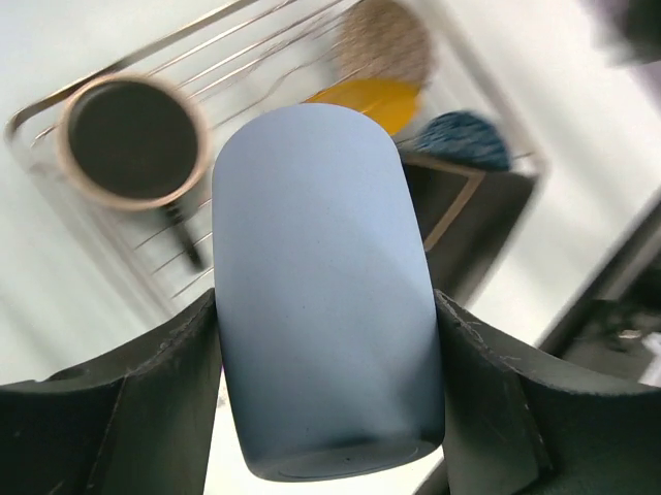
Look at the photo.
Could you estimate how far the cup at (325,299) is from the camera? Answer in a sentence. Along the camera's viewing axis, the cup at (325,299) is 10 cm out.
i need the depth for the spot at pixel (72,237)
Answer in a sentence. The distance between the lens and the spot at pixel (72,237) is 39 cm.
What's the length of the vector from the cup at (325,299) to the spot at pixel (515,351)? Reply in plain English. Straight-line distance, the cup at (325,299) to the spot at pixel (515,351): 5 cm.
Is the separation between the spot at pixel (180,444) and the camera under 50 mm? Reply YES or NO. NO
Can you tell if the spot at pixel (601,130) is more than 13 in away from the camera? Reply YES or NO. YES
